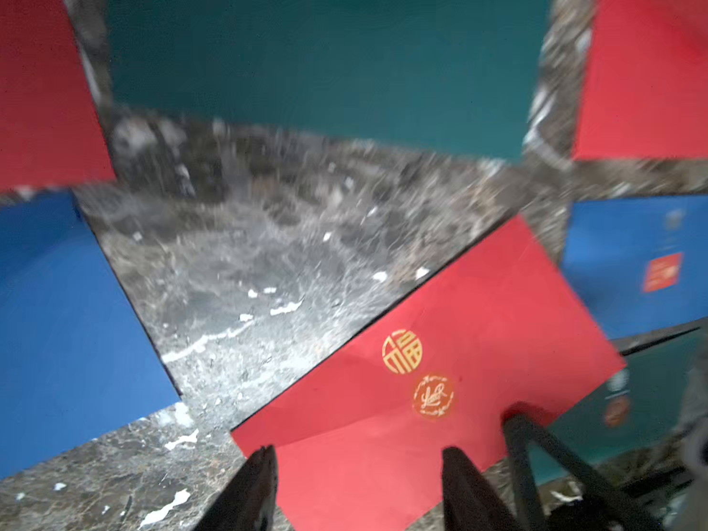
the blue envelope located at (648, 262) side relative to gripper (left/right): Right
the green envelope located at (405, 73) separation from fingertips: 6.7 inches
depth of the blue envelope located at (648, 262): 10.4 inches
